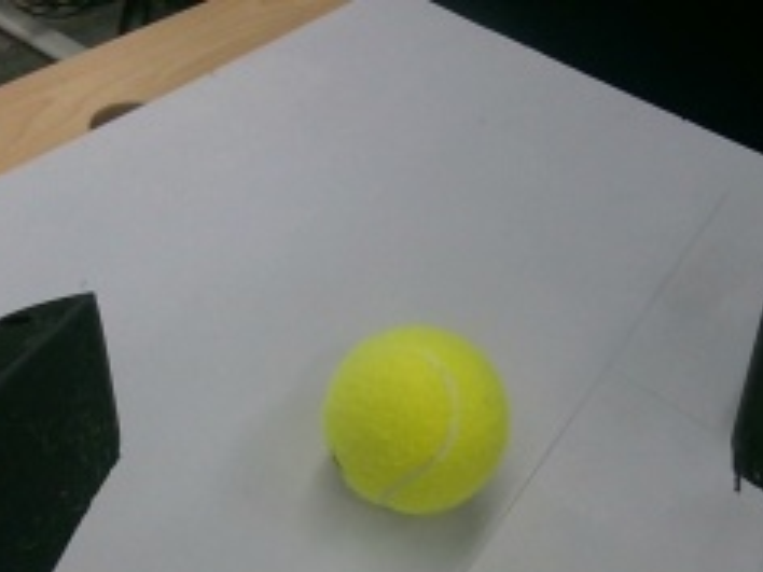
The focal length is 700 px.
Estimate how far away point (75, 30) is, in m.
1.762
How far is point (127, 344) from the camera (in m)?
0.298
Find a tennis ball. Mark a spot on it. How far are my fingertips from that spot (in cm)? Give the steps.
Where the fingertips would meet: pixel (411, 357), depth ≈ 10.8 cm
Tennis ball: pixel (418, 418), depth ≈ 22.3 cm
Forward = object depth − fingertip depth = 22.3 − 10.8 = 11.5 cm
Right of the fingertips ≈ 0.7 cm
Down from the fingertips ≈ 1.4 cm
Distance = √(forward² + right² + down²) = √(11.5² + 0.7² + 1.4²) = 11.6 cm
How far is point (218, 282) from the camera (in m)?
0.328
